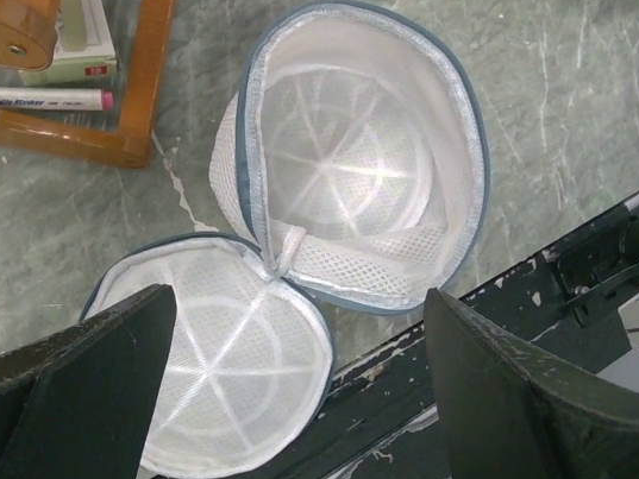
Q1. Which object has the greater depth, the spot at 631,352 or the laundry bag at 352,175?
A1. the spot at 631,352

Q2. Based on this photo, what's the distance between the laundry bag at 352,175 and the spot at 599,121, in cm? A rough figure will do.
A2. 28cm

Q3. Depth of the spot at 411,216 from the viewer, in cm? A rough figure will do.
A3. 40cm

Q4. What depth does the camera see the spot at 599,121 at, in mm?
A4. 508mm

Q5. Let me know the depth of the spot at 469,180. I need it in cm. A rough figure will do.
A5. 30cm

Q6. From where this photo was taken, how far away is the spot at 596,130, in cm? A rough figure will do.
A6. 50cm

